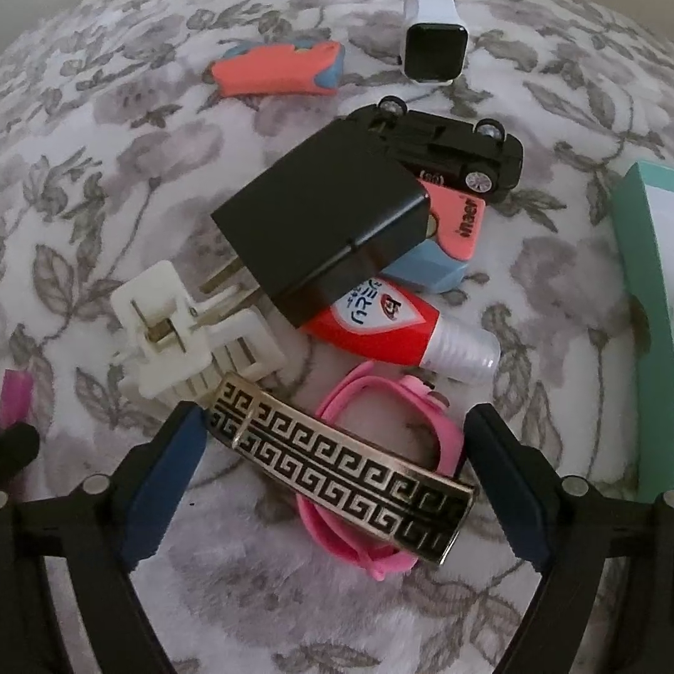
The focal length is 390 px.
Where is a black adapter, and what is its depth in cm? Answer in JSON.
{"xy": [336, 210], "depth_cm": 9.9}
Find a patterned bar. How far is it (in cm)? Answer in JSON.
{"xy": [405, 505], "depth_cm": 8.3}
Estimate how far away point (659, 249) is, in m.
0.100
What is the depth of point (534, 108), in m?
0.167
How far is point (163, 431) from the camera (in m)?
0.088
